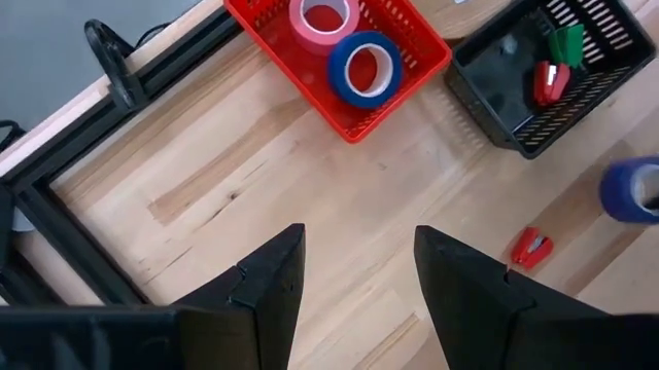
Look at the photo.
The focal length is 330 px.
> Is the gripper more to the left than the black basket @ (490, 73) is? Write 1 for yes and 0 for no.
1
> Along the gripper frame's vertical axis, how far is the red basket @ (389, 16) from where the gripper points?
0.097m up
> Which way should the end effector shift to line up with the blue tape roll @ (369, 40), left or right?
Right
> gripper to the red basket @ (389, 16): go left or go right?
Right
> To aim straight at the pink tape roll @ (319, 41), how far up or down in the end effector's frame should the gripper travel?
0.077m up
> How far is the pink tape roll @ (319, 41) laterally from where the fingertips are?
0.022m to the left
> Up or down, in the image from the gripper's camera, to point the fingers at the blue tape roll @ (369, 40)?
Up
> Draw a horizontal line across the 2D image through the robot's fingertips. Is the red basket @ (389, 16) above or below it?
Above
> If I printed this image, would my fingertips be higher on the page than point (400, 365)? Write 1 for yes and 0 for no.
1
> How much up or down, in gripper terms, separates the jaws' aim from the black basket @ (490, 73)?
0.050m up
